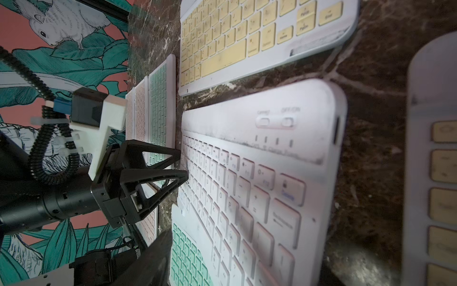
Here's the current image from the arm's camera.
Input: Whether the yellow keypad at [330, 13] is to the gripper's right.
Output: yes
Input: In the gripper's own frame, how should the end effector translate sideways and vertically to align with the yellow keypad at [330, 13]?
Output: right 0.069 m, up 0.115 m
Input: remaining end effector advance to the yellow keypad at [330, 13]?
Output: 0.072 m
